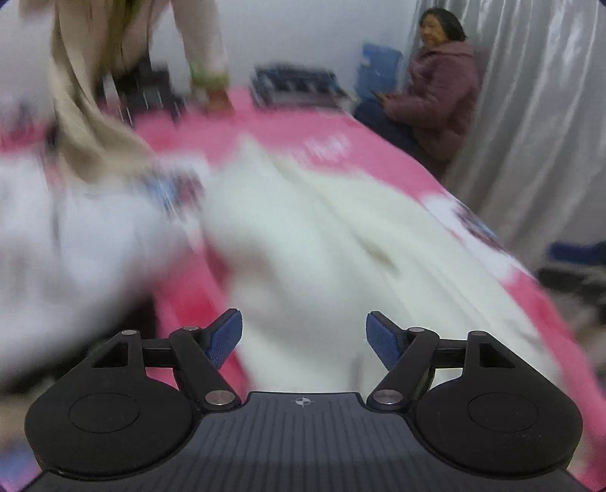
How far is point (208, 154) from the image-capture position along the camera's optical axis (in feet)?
1.64

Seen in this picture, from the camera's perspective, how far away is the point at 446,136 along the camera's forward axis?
3.633 ft

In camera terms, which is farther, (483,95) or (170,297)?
(483,95)

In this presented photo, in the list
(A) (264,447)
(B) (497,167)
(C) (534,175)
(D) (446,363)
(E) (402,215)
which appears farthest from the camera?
(B) (497,167)

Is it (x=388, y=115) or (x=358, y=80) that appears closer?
(x=388, y=115)

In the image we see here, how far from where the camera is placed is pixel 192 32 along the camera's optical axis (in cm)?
55.6

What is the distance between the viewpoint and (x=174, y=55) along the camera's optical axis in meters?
1.12

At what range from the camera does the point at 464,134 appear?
3.657ft

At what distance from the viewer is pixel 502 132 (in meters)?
1.01

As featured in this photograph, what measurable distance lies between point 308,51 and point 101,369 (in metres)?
1.77

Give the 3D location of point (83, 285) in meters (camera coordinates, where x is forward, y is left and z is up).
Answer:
(0.163, 0.160, -0.027)

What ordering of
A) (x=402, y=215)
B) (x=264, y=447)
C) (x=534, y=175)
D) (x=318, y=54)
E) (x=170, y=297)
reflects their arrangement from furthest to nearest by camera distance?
(x=318, y=54) → (x=534, y=175) → (x=402, y=215) → (x=170, y=297) → (x=264, y=447)

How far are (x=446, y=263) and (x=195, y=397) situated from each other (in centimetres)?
32.7

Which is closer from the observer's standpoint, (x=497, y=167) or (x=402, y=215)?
(x=402, y=215)

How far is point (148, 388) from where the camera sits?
5.9 centimetres

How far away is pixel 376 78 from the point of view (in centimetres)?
149.8

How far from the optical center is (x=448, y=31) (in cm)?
86.3

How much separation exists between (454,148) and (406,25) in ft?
3.25

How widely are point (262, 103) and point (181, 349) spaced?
0.77m

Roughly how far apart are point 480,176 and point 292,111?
102.9cm

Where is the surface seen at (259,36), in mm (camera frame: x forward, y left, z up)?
(1231, 236, 1155)

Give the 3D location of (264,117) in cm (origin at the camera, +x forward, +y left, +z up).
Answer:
(67.7, 10.0, 33.7)

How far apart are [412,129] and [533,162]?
1.924 feet
